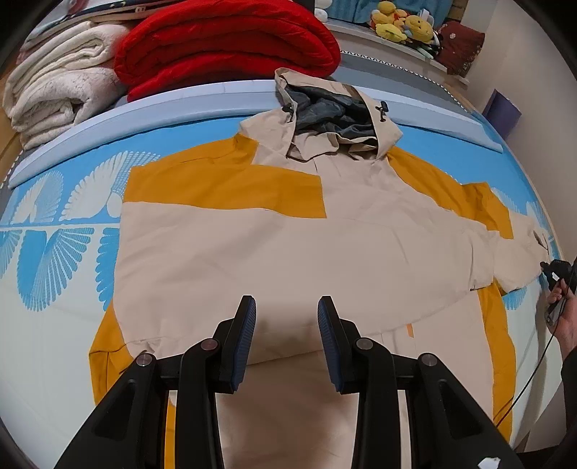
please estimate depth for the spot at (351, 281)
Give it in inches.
Looks like 9.3 in.
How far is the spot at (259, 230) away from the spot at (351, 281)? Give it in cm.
It comes to 11.7 cm.
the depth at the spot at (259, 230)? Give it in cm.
24.7 cm from the camera.
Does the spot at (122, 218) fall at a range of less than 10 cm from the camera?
no
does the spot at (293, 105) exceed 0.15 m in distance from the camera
yes
